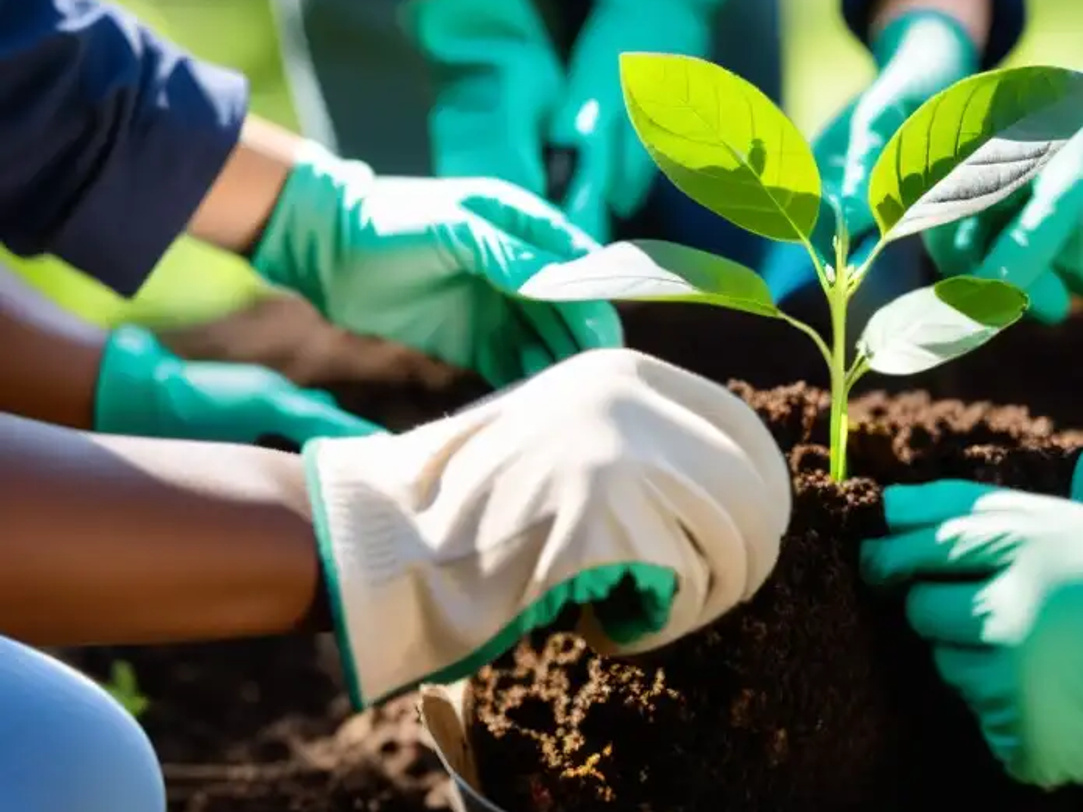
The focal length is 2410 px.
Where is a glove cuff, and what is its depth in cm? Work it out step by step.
Location: (370, 561)
Opposite edges: (349, 441), (388, 695)
Size in the image = √((388 − 349)² + (695 − 441)²) = 257 px
Real size ≈ 9.3 cm
Distance from the camera = focal length × real size ÷ size in the image = 2410 × 9.3 ÷ 257 = 87.2 cm
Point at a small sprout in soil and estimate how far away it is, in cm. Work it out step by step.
Location: (789, 206)
Opposite edges: (521, 292), (1080, 125)
Size in the image = √((1080 − 521)² + (292 − 125)²) = 583 px
Real size ≈ 22.6 cm
Distance from the camera = focal length × real size ÷ size in the image = 2410 × 22.6 ÷ 583 = 93.4 cm
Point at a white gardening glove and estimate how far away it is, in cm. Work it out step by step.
Location: (544, 518)
Opposite edges: (329, 575), (784, 460)
Size in the image = √((784 − 329)² + (575 − 460)²) = 469 px
Real size ≈ 17.0 cm
Distance from the camera = focal length × real size ÷ size in the image = 2410 × 17.0 ÷ 469 = 87.4 cm
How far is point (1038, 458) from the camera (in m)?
1.01
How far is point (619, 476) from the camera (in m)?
0.87
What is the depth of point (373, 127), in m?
1.65
